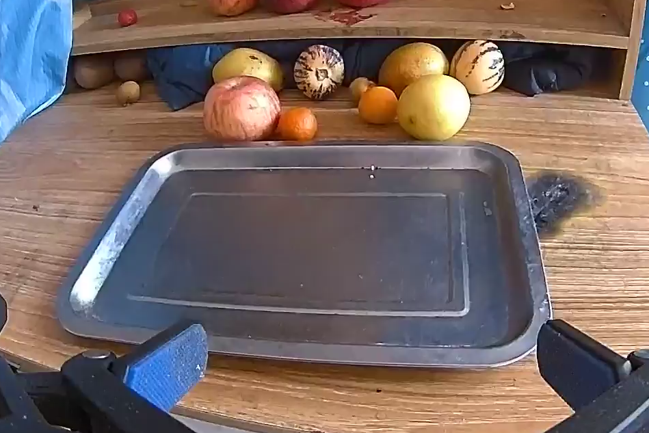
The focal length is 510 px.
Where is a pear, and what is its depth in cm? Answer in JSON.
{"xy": [248, 66], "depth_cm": 47.8}
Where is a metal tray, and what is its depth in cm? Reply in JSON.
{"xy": [527, 277], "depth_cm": 28.4}
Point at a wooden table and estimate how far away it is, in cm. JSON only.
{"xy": [626, 277], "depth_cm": 29.1}
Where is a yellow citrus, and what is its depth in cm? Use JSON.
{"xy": [433, 107], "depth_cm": 39.6}
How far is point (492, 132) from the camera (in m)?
0.435
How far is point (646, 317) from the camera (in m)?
0.265
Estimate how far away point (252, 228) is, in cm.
35.6
